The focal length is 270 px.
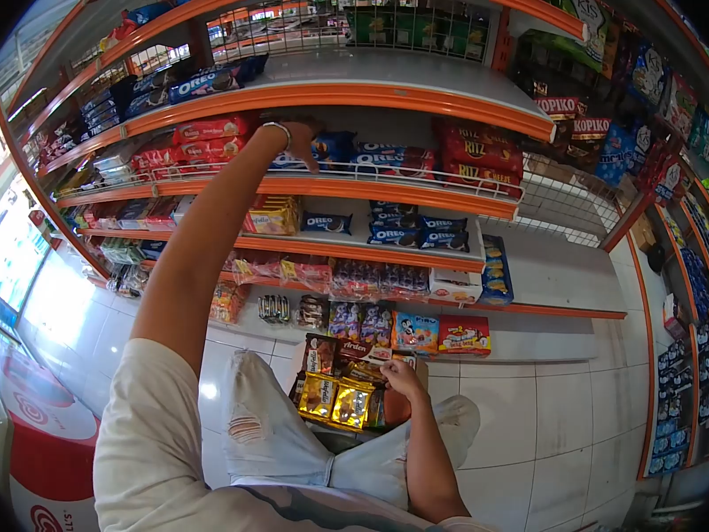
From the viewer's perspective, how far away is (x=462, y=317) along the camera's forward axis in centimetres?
100.3

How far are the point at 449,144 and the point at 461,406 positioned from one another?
0.58 meters

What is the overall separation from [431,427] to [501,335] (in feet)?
2.23

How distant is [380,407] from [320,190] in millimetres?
611

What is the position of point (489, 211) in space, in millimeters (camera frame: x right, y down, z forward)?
(280, -115, 511)

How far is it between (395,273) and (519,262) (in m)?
0.52

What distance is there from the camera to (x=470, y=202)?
50.5 cm

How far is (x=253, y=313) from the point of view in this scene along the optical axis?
1074 mm

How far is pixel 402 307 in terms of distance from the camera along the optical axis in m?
1.06

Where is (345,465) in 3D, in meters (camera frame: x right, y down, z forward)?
(-0.017, 0.380, 0.419)

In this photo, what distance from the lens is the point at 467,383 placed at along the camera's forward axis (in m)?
1.00

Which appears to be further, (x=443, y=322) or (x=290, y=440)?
(x=443, y=322)

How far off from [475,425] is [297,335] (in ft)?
2.30

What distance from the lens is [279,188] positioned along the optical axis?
523mm

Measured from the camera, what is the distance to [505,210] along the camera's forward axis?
19.59 inches

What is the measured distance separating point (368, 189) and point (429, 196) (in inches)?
4.86

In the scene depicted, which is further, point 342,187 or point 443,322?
point 443,322

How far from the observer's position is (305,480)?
38.5 centimetres

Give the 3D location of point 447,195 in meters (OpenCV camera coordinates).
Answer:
(0.183, -0.140, 0.505)

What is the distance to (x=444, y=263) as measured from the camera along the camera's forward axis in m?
0.68
